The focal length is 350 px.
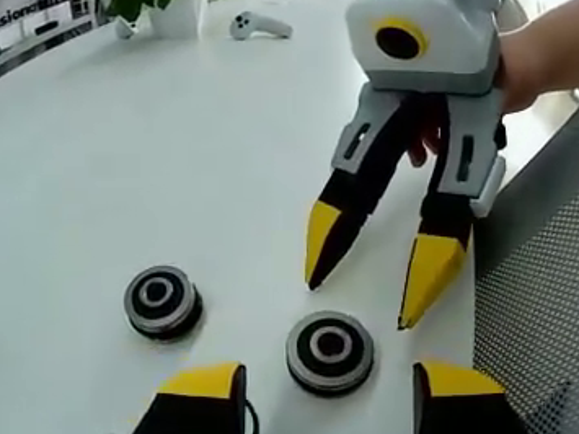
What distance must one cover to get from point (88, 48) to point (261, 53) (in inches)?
23.04

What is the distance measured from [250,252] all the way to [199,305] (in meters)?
0.052

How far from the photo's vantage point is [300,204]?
0.255 metres

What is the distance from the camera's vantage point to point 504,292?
7.78 inches

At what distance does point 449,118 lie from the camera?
0.545 feet

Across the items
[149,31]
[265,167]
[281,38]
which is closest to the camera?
[265,167]

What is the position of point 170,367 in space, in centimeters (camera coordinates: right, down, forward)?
(-6.5, 7.9, 16.4)

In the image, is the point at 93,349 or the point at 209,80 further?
the point at 209,80

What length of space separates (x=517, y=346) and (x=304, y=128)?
27.3 cm

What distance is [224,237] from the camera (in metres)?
0.233

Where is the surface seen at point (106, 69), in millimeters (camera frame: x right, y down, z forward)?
(-368, -279, 565)

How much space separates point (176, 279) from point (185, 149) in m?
0.172

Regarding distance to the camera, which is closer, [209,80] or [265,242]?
[265,242]

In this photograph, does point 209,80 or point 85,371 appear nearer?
point 85,371

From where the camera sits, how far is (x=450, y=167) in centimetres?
15.7

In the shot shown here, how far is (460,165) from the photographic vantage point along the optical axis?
0.155 meters

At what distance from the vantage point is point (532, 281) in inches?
7.07

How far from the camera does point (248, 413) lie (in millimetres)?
146

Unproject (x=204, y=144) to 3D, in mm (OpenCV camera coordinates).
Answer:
(-83, -69, 324)

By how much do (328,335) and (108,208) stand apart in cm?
20.8

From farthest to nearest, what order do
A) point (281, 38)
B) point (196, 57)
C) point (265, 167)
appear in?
1. point (281, 38)
2. point (196, 57)
3. point (265, 167)

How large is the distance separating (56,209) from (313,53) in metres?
0.465

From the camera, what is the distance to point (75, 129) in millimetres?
377
